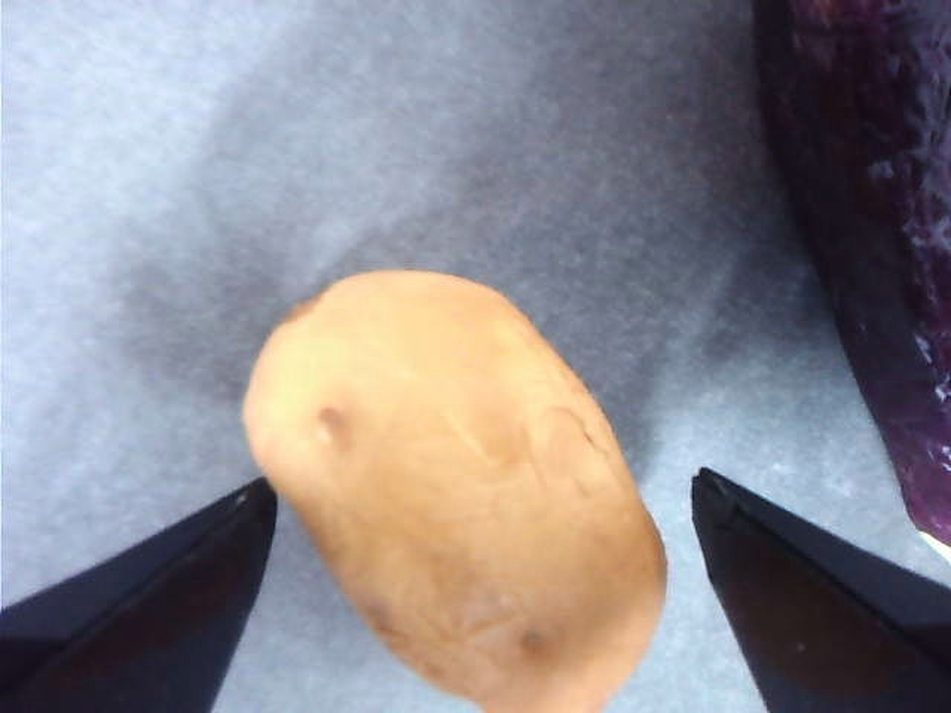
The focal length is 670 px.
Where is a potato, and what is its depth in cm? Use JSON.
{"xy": [448, 461], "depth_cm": 11.0}
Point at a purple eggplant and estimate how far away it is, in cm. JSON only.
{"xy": [853, 70], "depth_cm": 13.3}
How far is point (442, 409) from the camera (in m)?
0.11
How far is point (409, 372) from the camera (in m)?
0.11
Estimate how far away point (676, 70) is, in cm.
16.0
